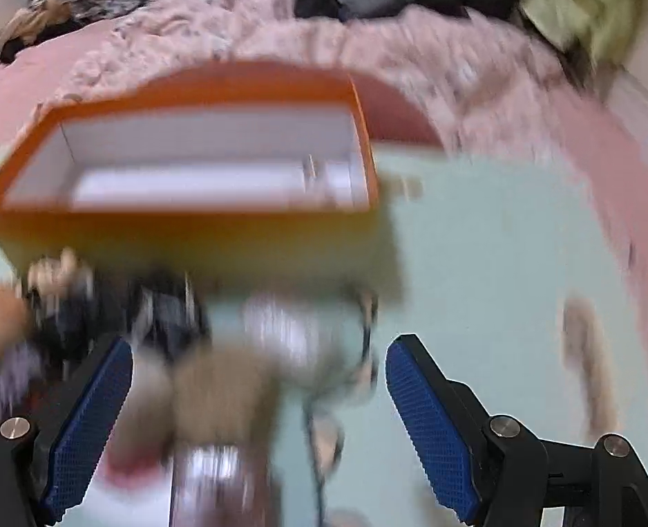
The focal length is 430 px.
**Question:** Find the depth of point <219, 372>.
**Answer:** The camera is 198 mm from point <219, 372>.

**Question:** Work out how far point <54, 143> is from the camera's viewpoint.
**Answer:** Its depth is about 283 mm.

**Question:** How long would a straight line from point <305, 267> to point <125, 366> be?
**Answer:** Estimated: 148 mm.

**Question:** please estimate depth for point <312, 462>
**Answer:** It's roughly 193 mm from the lens.

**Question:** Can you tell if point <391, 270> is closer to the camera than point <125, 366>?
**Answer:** no

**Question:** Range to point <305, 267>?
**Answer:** The depth is 244 mm.

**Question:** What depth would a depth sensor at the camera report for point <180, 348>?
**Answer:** Its depth is about 202 mm.

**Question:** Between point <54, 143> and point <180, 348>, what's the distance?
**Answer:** I get 215 mm.

